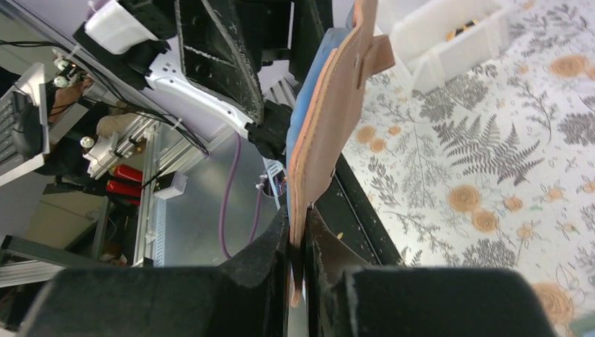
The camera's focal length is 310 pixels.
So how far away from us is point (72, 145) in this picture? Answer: about 1374 millimetres
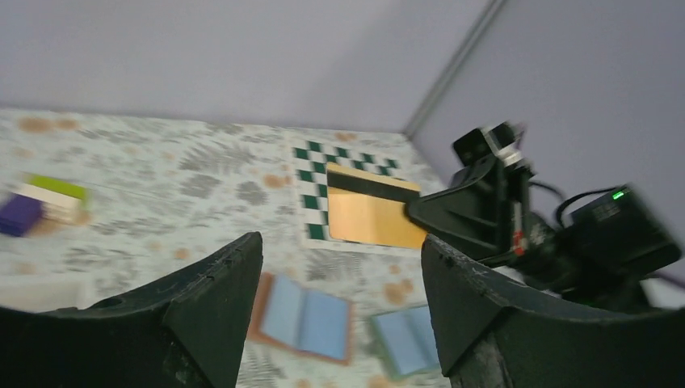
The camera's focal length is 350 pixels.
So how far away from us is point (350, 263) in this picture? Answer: about 627 millimetres
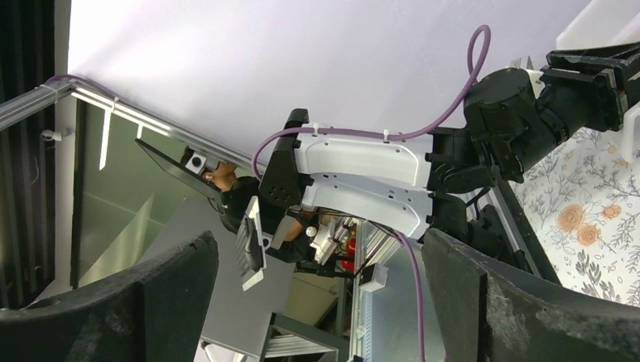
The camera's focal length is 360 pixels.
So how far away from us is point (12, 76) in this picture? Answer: about 2203 millimetres
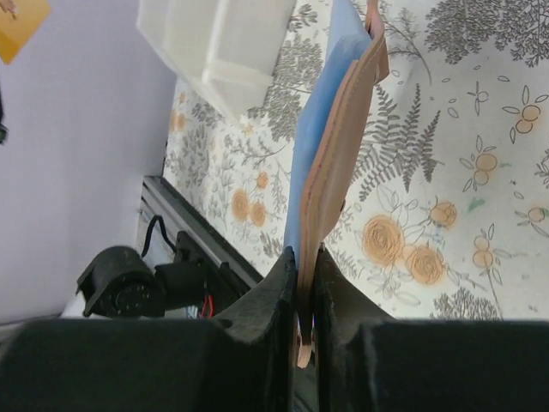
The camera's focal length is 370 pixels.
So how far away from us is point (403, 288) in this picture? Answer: about 270 millimetres
